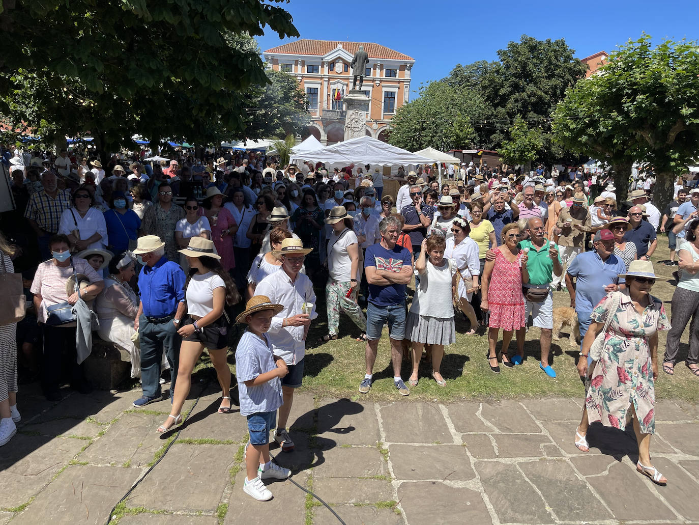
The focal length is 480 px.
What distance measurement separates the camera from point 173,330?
4.54 meters

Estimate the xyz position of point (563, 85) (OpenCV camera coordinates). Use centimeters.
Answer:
(1563, -1287, 3519)

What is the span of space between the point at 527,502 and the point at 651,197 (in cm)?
1592

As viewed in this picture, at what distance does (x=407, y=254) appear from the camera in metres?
4.98

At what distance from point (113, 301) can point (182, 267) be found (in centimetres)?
130

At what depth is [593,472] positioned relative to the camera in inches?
152

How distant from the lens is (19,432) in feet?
13.6

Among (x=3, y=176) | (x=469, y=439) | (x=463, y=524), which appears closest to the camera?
(x=463, y=524)

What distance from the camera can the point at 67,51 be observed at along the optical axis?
14.6 ft

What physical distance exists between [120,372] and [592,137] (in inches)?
497

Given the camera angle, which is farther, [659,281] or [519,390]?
[659,281]

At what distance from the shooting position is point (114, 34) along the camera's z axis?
4926 millimetres

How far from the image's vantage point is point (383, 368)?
5.71 meters

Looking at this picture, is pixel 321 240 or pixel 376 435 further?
pixel 321 240

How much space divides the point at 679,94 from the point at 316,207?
28.4 feet

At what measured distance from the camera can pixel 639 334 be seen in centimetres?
378

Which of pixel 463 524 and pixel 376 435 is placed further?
pixel 376 435

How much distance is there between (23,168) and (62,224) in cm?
1207

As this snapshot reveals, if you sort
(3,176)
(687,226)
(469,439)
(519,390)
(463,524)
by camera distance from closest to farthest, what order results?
(463,524), (469,439), (519,390), (3,176), (687,226)

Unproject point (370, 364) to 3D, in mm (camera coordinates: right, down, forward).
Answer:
(225, 1083, 5141)

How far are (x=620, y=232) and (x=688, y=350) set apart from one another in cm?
231

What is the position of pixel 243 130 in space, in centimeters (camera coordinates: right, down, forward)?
(-119, -148, 544)

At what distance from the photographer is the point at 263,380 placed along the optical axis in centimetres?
318
